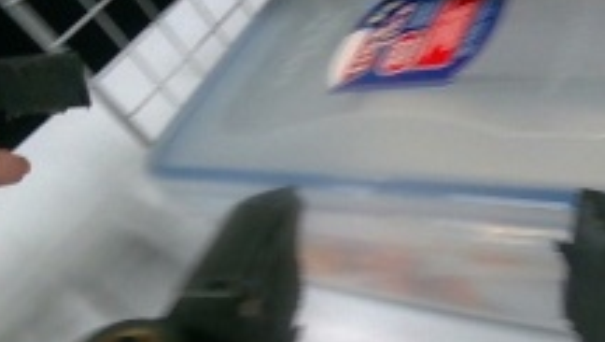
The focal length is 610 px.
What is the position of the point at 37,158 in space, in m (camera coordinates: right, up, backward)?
(-0.202, 0.009, -0.498)

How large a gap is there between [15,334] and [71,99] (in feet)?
0.483

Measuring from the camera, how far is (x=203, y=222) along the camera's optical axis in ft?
1.067

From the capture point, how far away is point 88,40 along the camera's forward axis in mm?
588

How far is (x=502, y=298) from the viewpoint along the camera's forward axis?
0.194 metres

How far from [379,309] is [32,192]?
322mm

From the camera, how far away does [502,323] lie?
19.6 cm

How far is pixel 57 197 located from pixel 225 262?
0.382 meters

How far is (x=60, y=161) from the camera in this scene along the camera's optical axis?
47.0 centimetres

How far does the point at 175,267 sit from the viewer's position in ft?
1.019

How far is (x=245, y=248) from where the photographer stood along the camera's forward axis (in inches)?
3.33

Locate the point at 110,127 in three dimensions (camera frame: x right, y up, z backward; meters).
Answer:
(-0.139, 0.031, -0.469)

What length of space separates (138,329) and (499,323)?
15.4 centimetres

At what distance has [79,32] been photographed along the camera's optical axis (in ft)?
1.920

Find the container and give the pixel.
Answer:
(567, 85)
